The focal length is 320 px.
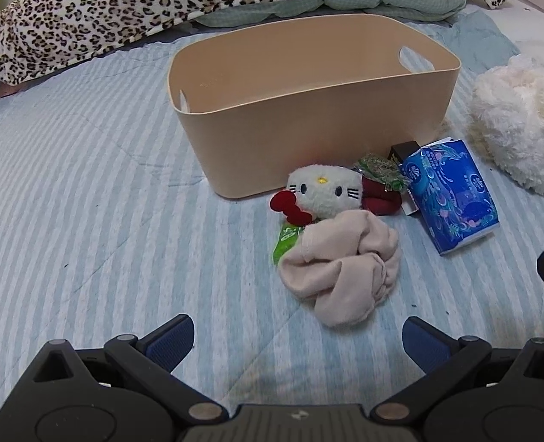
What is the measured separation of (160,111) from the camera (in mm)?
437

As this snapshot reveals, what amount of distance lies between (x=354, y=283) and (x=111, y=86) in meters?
0.577

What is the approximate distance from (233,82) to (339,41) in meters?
0.160

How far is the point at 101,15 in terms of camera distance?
54.2 cm

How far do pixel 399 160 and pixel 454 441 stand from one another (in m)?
0.301

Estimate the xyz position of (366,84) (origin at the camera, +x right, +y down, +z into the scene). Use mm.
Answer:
(76, -114, 241)

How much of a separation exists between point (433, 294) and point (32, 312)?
39.9cm

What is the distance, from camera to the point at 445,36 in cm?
56.1

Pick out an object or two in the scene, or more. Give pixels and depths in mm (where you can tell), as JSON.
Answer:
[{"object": "red bow", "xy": [291, 206], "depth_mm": 273}, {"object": "crumpled pink cloth", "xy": [342, 262], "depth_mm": 191}, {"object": "green packet", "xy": [286, 238]}, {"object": "beige plastic basket", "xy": [311, 133], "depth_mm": 270}, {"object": "fluffy white plush", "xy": [525, 125], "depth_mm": 256}, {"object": "blue tissue pack", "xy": [450, 193], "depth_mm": 245}]

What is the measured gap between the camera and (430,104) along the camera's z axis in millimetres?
281

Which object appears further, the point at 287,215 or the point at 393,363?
the point at 287,215

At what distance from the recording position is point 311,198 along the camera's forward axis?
0.267 metres

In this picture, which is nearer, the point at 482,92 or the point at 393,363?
the point at 393,363

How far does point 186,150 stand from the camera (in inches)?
14.89

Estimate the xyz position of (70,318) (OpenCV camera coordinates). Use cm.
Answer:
(-20.0, 9.0, 25.8)

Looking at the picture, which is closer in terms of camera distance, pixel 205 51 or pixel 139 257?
pixel 139 257

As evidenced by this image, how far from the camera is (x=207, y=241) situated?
0.295 m

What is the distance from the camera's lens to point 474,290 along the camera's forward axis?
0.237m
